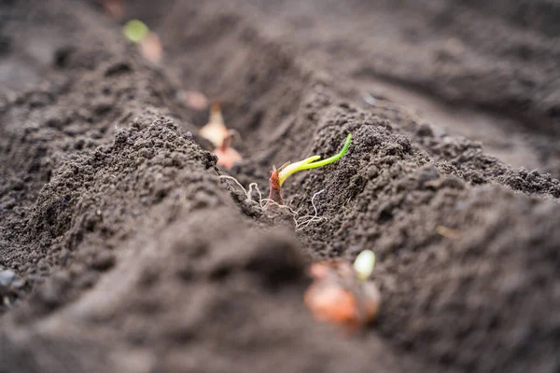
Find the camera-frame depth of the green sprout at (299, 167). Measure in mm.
About 259 mm from the camera.
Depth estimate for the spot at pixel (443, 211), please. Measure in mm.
Depth: 218 mm.
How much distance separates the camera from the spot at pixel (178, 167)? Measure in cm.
The spot at pixel (178, 167) sits about 24.4 cm away.
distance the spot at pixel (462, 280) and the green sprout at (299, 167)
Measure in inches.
The distance is about 3.7 in.
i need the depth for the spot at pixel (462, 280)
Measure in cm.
I'd say 19.8 cm.
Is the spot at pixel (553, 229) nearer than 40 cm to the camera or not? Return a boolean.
true
